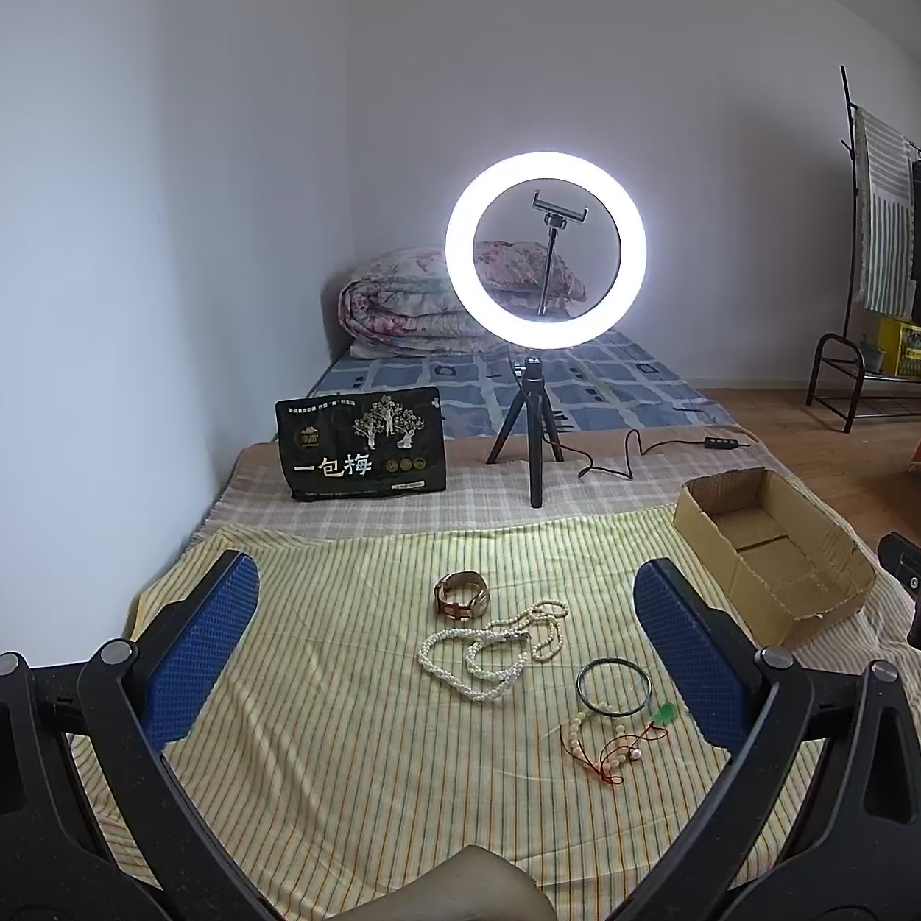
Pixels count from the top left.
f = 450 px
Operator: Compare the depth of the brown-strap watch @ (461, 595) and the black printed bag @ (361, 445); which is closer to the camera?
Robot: the brown-strap watch
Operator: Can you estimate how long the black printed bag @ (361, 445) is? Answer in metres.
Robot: about 0.235 m
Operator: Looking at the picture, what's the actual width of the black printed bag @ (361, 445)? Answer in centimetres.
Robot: about 14.8 cm
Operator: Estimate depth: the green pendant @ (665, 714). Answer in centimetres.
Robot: about 29.8 cm
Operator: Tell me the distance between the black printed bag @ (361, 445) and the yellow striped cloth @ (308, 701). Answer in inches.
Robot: about 14.3 in
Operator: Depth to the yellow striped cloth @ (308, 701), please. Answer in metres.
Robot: about 0.337 m
